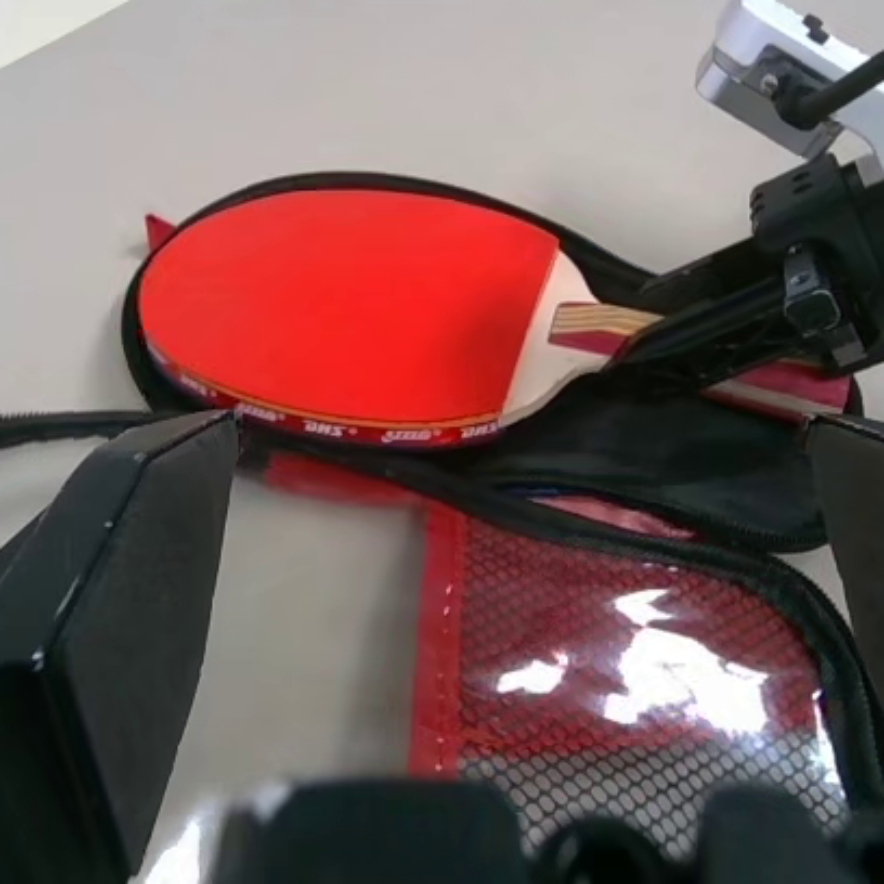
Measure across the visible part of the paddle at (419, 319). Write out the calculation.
Real size ≈ 16.5 cm
Edge pixels: (139, 294), (627, 338)
Apparent size = √((627 − 139)² + (338 − 294)²) = 490 px
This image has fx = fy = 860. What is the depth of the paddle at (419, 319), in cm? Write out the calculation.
Distance = focal length × real size ÷ apparent size = 860 × 16.5 ÷ 490 = 29.0 cm
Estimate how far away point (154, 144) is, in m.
0.426
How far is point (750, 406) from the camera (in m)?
0.283
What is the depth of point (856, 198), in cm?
23.4
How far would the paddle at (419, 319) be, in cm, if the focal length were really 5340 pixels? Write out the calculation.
Distance = focal length × real size ÷ apparent size = 5340 × 16.5 ÷ 490 = 179.8 cm
